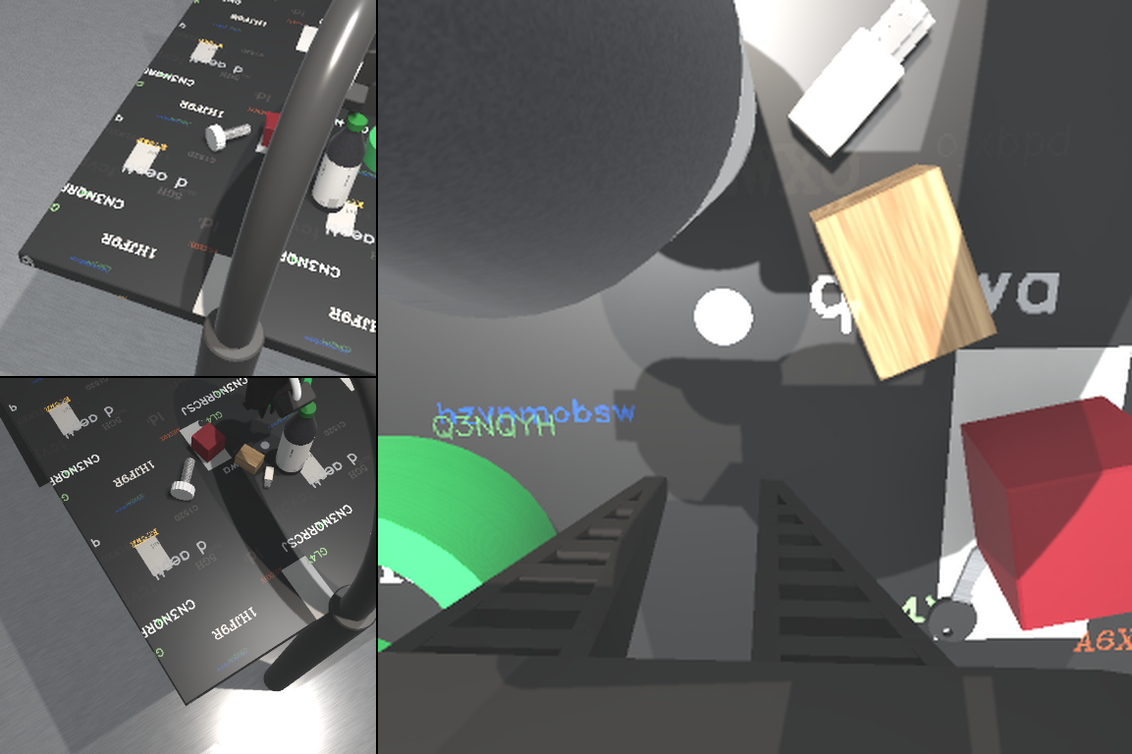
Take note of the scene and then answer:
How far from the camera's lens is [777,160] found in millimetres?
203

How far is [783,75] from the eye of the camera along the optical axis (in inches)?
7.71

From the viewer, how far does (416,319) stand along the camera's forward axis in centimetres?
22.1

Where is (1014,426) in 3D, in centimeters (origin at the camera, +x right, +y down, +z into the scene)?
(8.5, 1.6, 21.7)

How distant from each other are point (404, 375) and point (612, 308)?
0.074 meters

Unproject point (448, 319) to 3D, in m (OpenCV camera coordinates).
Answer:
(-0.099, -0.019, 0.221)

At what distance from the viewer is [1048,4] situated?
18.8 centimetres

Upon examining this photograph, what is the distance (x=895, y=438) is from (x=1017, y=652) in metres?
0.106

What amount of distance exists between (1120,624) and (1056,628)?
0.025 meters

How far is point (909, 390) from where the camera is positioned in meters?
0.226

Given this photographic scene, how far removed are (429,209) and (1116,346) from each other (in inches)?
8.76

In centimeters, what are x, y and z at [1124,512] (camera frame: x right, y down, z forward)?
(10.4, 3.8, 18.5)

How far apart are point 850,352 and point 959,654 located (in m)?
0.133

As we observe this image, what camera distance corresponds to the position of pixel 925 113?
0.198 m

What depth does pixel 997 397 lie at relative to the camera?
22.6 centimetres

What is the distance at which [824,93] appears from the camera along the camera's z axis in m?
0.183

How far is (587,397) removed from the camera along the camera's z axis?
0.229 meters
